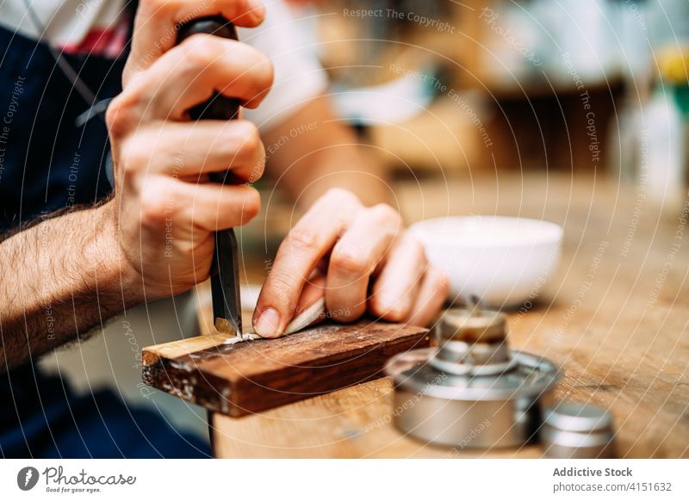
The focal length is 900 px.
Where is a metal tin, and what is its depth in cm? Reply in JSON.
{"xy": [470, 399], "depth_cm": 34.9}
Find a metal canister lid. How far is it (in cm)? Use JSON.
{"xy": [577, 431], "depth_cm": 35.2}
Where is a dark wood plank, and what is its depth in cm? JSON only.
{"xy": [276, 365], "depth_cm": 38.1}
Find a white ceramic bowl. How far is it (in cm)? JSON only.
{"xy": [493, 256], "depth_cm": 48.8}
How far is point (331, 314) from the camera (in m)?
0.45
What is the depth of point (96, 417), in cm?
50.9
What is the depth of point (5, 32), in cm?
53.7
